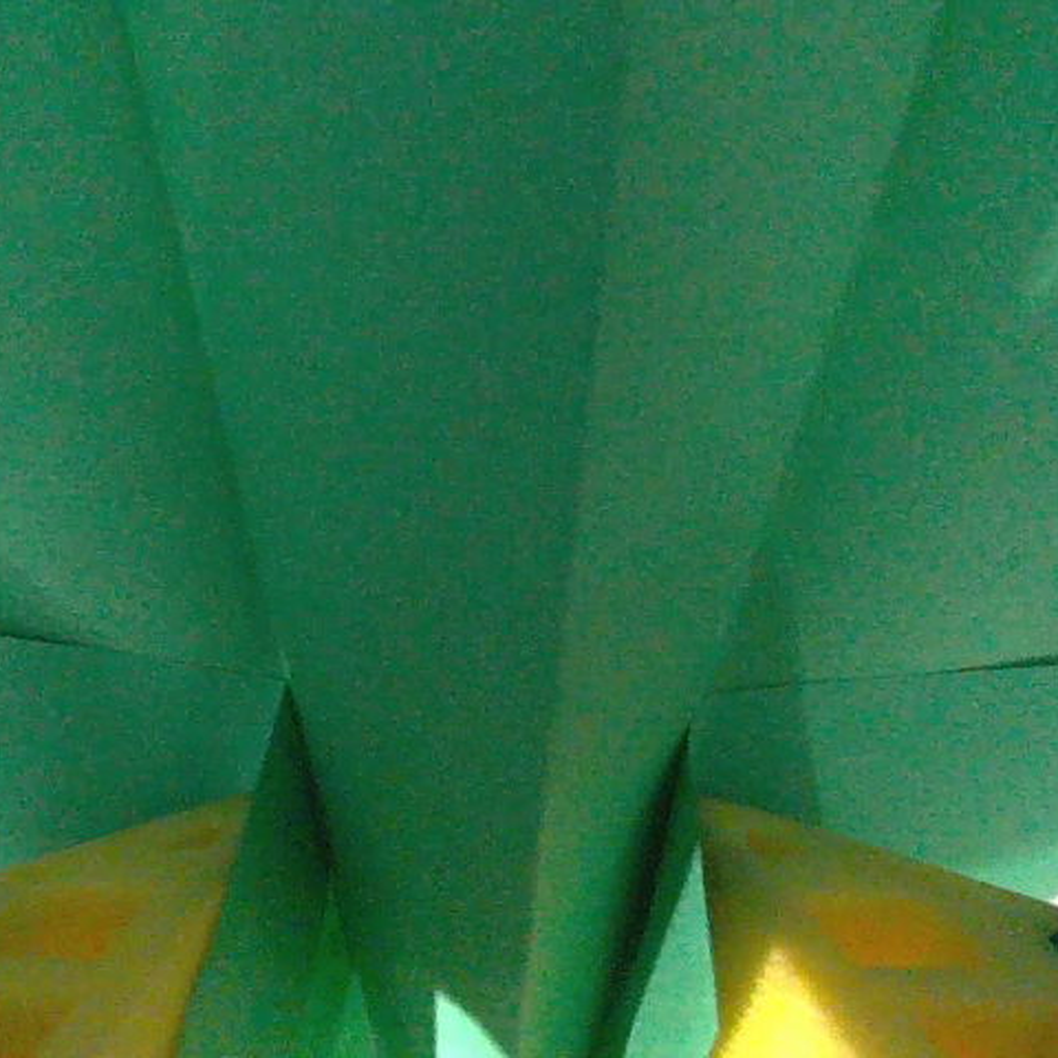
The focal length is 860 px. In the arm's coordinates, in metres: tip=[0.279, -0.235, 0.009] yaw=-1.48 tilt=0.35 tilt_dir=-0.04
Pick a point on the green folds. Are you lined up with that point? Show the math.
Green folds: at (422, 444)
Going straight down, the gripper lands at: (478, 843)
Offset right in the image: about -0.005 m
Offset up in the image: about 0.044 m
Image right, in the arm's axes = (cos(yaw), sin(yaw)) = (cos(-1.48), sin(-1.48)) = (0.091, -0.996)
Image up, in the arm's axes = (-sin(yaw), cos(yaw)) = (0.996, 0.091)
Move = offset right * image right + offset up * image up = -0.005 * (0.091, -0.996) + 0.044 * (0.996, 0.091) = (0.043, 0.009) m
New position = tip + move = (0.279, -0.235) + (0.043, 0.009) = (0.322, -0.226) m
Distance to move = sqrt(0.043^2 + 0.009^2) = 0.044 m
Lined up (within 0.02 m)? 0.044 >= 0.02, so no
